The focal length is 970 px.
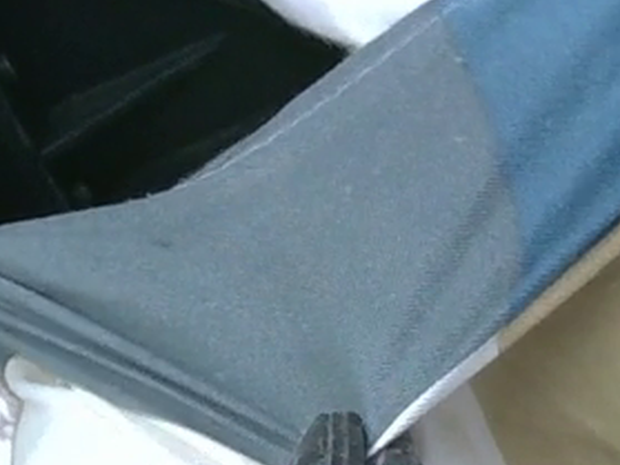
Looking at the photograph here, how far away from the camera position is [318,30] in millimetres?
218

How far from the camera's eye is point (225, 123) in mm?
223

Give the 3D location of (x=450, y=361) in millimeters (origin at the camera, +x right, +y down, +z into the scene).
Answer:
(22, 20, 148)

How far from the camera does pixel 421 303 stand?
15.3cm

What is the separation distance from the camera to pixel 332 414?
14.5 centimetres

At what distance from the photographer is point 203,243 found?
16.9cm

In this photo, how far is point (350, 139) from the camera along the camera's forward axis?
0.165 meters

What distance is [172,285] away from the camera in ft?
0.554

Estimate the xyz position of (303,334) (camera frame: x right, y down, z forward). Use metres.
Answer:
(-0.001, 0.017, 0.159)

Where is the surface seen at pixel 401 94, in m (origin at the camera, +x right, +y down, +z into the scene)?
(0.016, -0.023, 0.164)

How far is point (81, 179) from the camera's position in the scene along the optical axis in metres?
0.209

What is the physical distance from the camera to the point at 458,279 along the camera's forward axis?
153 mm
